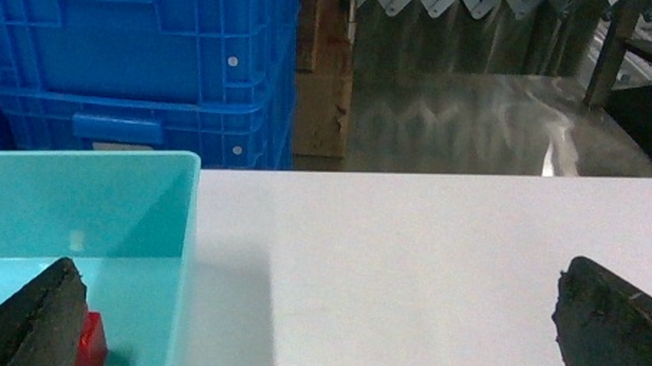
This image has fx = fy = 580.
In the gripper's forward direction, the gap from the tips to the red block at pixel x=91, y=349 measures 17.9 cm.
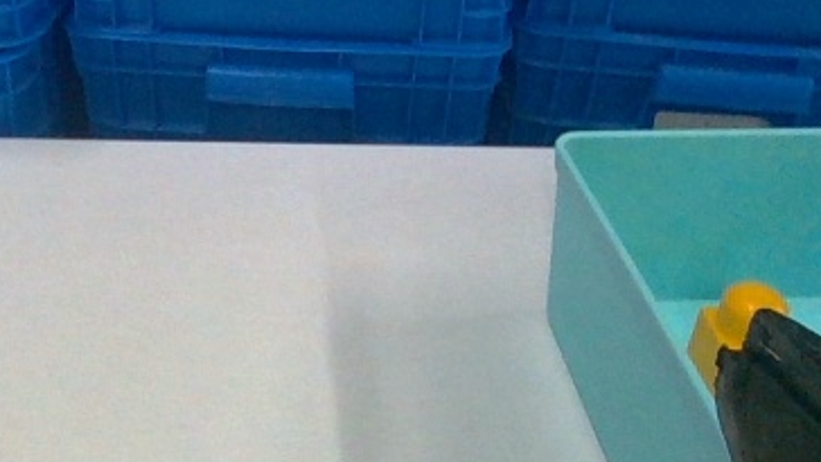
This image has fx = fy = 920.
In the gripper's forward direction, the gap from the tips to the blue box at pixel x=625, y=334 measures 19.1 cm.
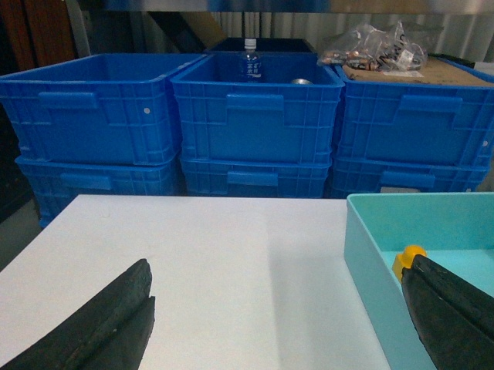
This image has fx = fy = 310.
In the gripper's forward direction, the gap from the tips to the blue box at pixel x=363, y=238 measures 21.8 cm.
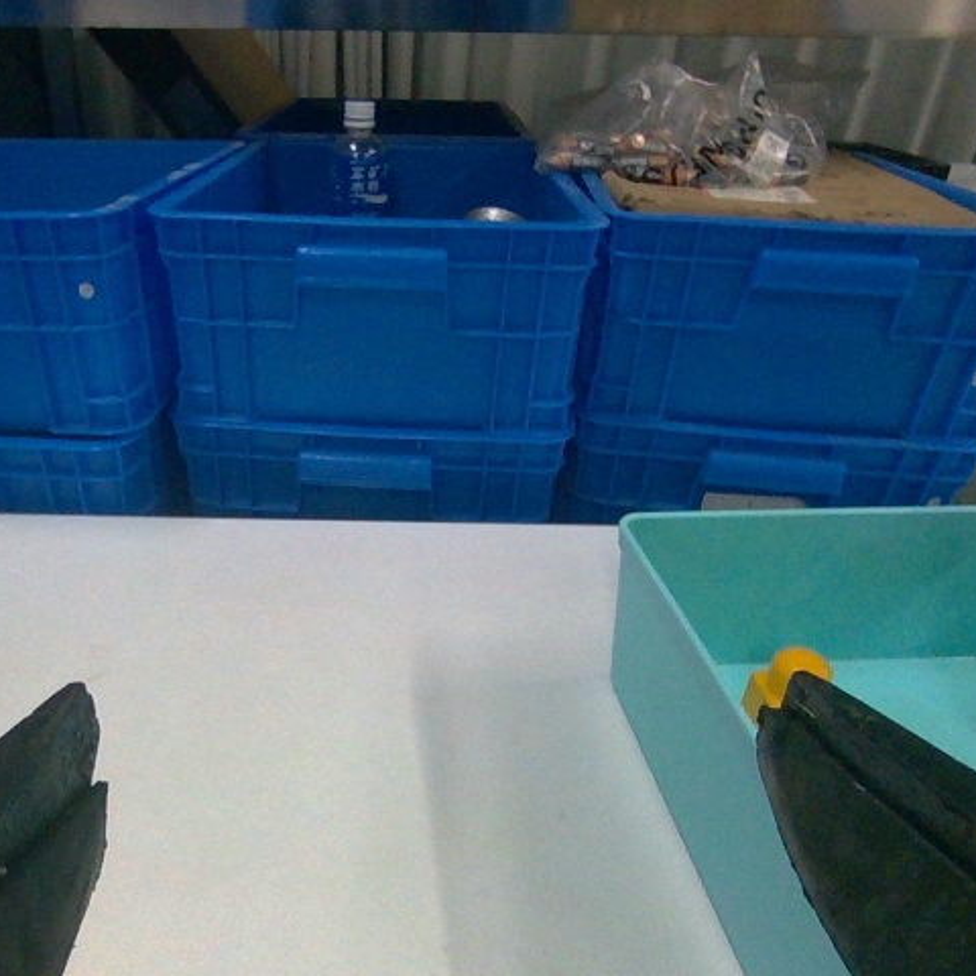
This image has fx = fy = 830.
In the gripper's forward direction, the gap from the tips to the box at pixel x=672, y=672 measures 20.2 cm.
